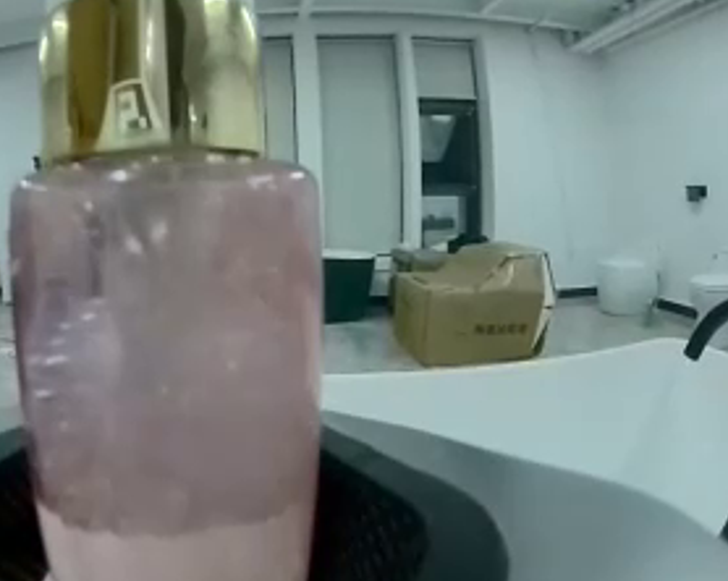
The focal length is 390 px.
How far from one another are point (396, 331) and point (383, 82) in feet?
7.541

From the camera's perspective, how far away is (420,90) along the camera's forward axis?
147.68 inches

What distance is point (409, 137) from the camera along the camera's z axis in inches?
145.01

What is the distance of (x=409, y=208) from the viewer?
12.502ft

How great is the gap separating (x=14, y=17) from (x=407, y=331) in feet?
14.387

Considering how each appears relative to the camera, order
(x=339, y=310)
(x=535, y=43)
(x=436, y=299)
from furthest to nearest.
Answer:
1. (x=535, y=43)
2. (x=339, y=310)
3. (x=436, y=299)

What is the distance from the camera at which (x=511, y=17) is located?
11.461 feet

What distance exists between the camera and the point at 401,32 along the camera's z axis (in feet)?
11.408

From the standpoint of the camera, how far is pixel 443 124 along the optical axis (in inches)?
154.64

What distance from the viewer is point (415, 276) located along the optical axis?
2818 mm

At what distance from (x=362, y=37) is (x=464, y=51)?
106.5 centimetres

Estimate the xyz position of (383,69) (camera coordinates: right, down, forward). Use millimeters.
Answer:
(312, -2054, 3591)

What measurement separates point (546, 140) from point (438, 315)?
8.510ft

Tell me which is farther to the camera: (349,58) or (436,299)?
(349,58)

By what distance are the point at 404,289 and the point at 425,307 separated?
360 millimetres

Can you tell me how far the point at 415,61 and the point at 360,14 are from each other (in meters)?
0.699

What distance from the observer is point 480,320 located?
2522 millimetres

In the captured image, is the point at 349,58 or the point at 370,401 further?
the point at 349,58

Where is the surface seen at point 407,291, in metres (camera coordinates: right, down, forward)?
(0.282, 0.010, 2.769)

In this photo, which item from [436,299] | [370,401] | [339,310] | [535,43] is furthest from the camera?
[535,43]

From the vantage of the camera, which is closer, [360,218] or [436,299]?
[436,299]

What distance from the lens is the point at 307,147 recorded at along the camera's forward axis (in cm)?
346.3

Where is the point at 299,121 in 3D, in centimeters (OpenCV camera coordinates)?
(-50.0, -151.4, 340.0)
